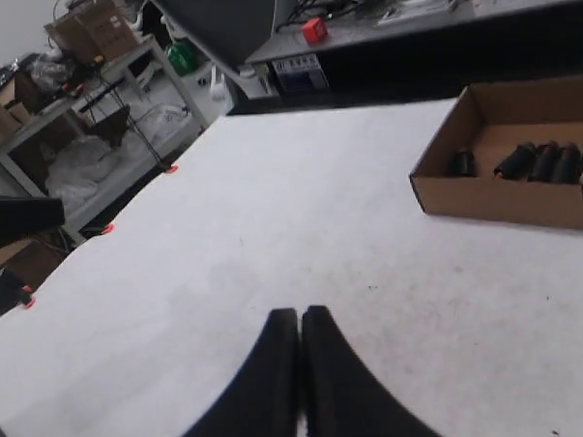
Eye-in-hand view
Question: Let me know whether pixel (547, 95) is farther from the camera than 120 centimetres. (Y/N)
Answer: N

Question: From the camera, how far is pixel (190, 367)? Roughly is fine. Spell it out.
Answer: forty-seven centimetres

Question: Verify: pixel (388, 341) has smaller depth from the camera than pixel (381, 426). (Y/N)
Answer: N

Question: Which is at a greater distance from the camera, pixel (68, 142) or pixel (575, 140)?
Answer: pixel (68, 142)

